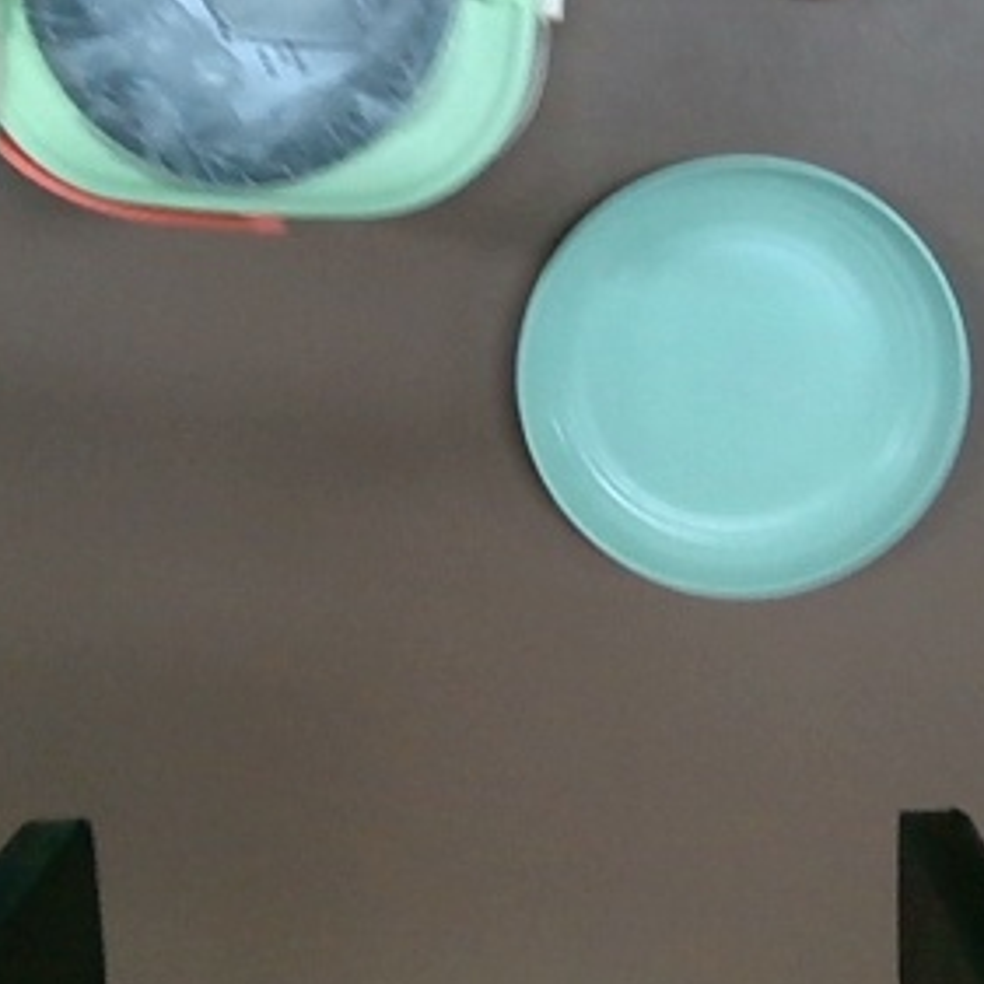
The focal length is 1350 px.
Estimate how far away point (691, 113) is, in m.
0.598
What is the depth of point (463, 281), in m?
0.614
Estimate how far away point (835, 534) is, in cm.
61.4
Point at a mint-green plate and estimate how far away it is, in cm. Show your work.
Pixel: (747, 372)
Edges: (583, 217), (903, 537)
Size in the image = sqrt((903 - 583)**2 + (537 - 217)**2) = 453 px
Actual size ~ 20.2 cm
Depth = focal length * actual size / size in the image = 1350 * 20.2 / 453 = 60.2 cm
